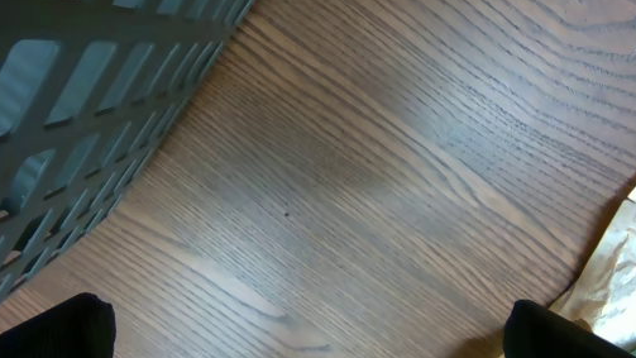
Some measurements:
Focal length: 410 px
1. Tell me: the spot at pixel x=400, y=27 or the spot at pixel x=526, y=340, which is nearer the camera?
the spot at pixel x=526, y=340
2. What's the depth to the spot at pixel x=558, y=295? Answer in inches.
10.9 in
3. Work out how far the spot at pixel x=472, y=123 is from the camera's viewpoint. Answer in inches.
10.1 in
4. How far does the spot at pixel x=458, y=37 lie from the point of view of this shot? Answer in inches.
9.6 in
